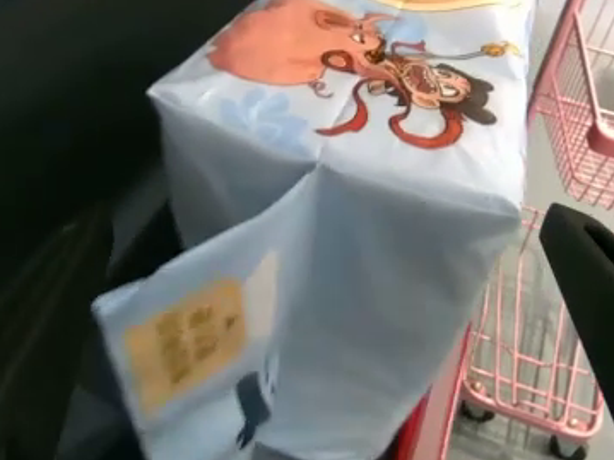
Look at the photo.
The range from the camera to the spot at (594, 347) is 0.105 metres.
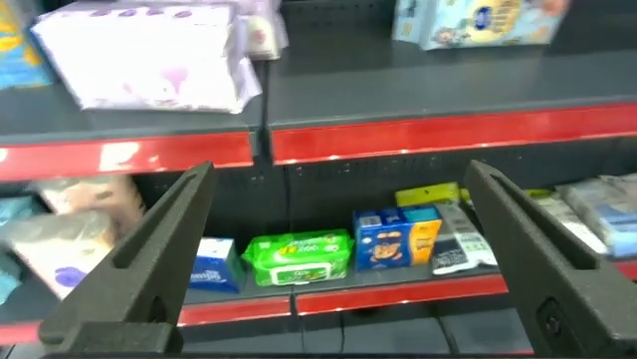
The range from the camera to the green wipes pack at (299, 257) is 0.621 metres.
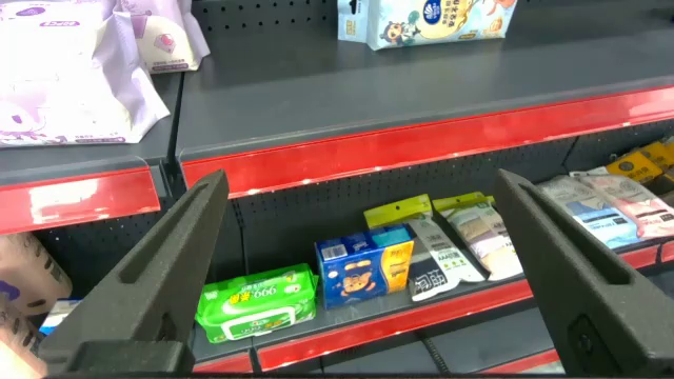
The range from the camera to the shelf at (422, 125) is 0.338 metres.
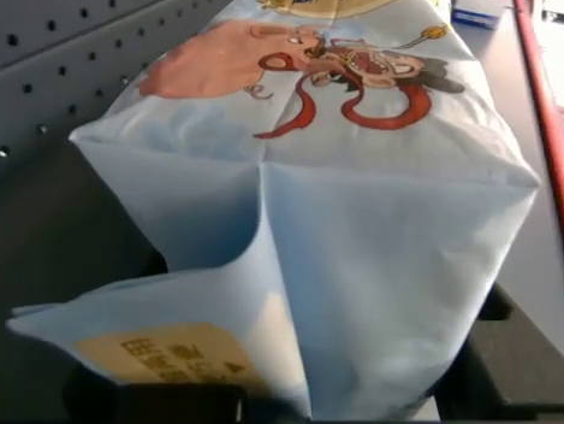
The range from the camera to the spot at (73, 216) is 0.202 metres.
